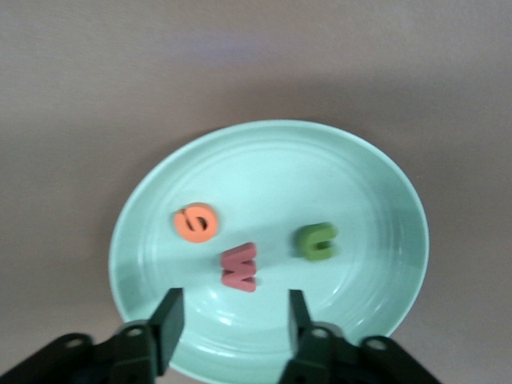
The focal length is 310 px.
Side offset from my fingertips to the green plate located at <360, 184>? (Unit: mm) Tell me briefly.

Around 75 mm right.

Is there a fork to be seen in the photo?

No, there is no fork in view.

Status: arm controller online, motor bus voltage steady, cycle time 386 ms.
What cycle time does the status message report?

386 ms

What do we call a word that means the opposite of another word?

A word that means the opposite of another is called an antonym.

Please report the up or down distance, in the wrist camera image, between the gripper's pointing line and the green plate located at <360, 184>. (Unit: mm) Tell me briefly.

61 mm up in the tool frame.

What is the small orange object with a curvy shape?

A toy letter S

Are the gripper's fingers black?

Yes, the gripper's fingers are black.

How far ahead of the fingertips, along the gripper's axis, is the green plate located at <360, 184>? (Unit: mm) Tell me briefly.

36 mm forward.

